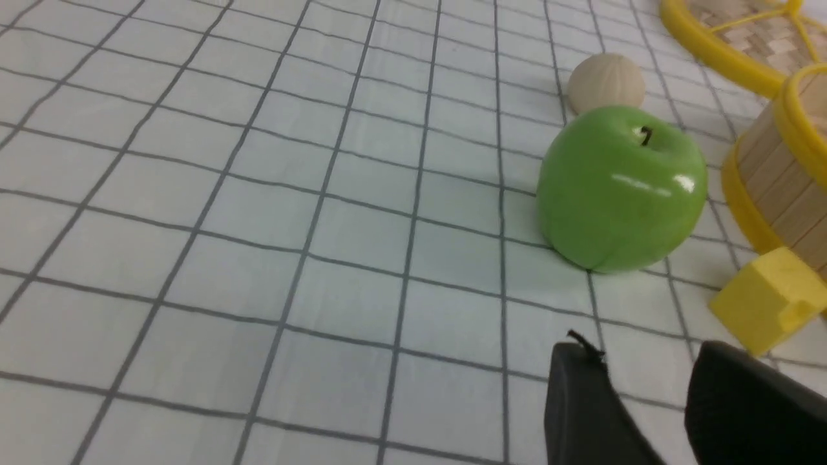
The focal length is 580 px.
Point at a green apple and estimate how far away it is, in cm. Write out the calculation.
Pixel: (621, 186)
Endpoints: (582, 266), (656, 118)
Size in the image = sqrt((656 - 582)^2 + (266 - 118)^2) = 165 px
Actual size: about 8.0 cm
Distance from the camera = focal length * actual size / size in the image = 580 * 8.0 / 165 = 28.1 cm
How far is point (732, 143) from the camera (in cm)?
44.4
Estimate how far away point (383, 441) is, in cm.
21.2
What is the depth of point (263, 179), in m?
0.286
